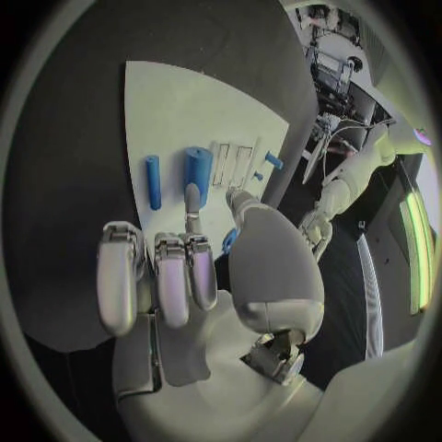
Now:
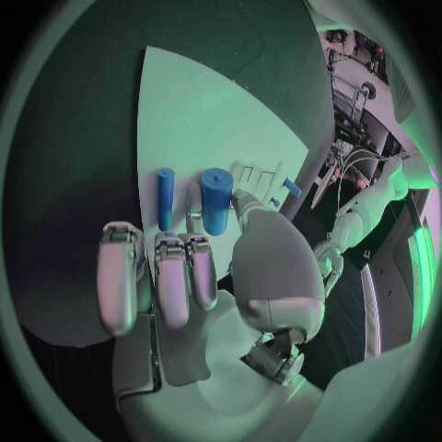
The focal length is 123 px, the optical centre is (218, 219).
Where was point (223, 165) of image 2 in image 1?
[202, 144]
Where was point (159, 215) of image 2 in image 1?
[150, 194]
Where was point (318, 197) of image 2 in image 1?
[309, 172]
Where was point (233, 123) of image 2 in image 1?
[206, 109]
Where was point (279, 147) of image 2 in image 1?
[256, 124]
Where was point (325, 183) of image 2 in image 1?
[315, 157]
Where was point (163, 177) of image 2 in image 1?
[150, 162]
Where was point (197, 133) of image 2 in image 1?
[175, 122]
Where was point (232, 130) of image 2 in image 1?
[206, 114]
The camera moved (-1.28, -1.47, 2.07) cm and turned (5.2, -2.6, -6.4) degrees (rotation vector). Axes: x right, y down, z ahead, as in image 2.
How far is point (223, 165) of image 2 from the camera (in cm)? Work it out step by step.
In image 1: (202, 144)
Lens distortion: too large to triangulate
Depth: about 13.9 cm
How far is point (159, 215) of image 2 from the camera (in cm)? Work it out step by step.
In image 1: (150, 194)
Lens distortion: too large to triangulate
Depth: about 10.7 cm
